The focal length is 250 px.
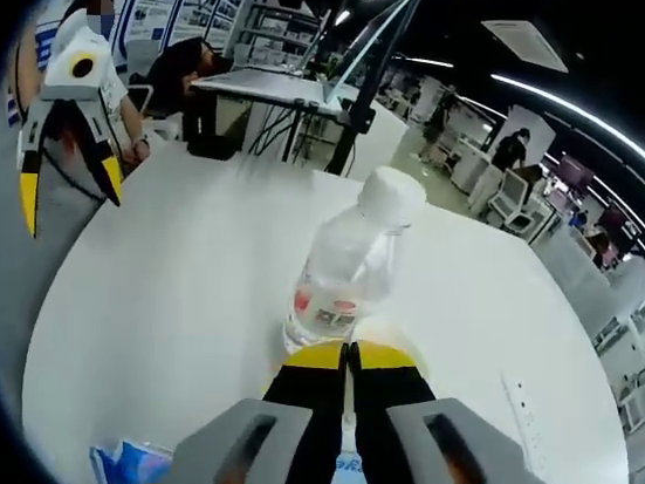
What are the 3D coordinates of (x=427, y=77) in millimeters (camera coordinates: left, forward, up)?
(-2102, 3942, 3406)

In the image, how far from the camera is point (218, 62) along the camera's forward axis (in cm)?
134.3

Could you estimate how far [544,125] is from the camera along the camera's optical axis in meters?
2.961

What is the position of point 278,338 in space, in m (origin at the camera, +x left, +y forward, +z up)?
(0.043, 0.220, -0.091)

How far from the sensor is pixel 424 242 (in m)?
0.438

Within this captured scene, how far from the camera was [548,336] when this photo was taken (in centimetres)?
33.7

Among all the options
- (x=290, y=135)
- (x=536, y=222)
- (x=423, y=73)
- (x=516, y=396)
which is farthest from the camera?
(x=423, y=73)

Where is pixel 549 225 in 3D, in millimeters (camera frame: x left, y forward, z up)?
(-3183, 2381, 200)

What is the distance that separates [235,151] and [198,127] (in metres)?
1.369

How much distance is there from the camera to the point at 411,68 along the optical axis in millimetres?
3967

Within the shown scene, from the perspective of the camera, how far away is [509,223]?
7.188ft

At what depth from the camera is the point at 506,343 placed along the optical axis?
0.969ft

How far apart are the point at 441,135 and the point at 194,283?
5034mm

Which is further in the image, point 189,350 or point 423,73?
point 423,73

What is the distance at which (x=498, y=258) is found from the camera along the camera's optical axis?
1.676 feet

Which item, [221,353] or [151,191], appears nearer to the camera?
[221,353]

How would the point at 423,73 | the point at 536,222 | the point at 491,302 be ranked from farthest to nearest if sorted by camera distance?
the point at 423,73 > the point at 536,222 > the point at 491,302

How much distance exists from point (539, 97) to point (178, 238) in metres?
5.878

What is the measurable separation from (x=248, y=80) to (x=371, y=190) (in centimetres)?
43.5

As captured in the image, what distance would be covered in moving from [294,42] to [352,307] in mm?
4914

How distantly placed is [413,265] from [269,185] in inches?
10.66

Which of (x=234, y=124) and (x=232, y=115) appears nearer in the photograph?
(x=234, y=124)

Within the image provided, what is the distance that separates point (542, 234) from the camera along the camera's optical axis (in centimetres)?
256.4
